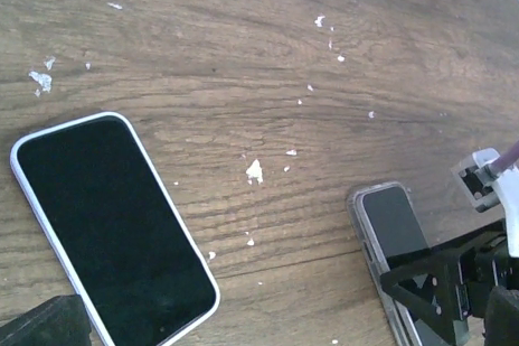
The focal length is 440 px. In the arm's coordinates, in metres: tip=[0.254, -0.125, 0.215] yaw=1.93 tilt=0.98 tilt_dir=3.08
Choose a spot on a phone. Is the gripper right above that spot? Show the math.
Phone: at (119, 236)
Where the gripper would land: (108, 344)
Error right in the picture ≈ -0.002 m
Error up in the picture ≈ 0.062 m
Picture right, in the arm's axes = (cos(yaw), sin(yaw)) = (cos(1.93), sin(1.93)) = (-0.352, 0.936)
Picture up, in the arm's axes = (-sin(yaw), cos(yaw)) = (-0.936, -0.352)
Move = error right * picture right + error up * picture up = -0.002 * (-0.352, 0.936) + 0.062 * (-0.936, -0.352) = (-0.057, -0.024) m
New position = tip + move = (0.254, -0.125) + (-0.057, -0.024) = (0.197, -0.149) m
Length of the move = sqrt((-0.057)^2 + (-0.024)^2) = 0.062 m
Lined up (within 0.02 m)? 0.062 >= 0.02, so no
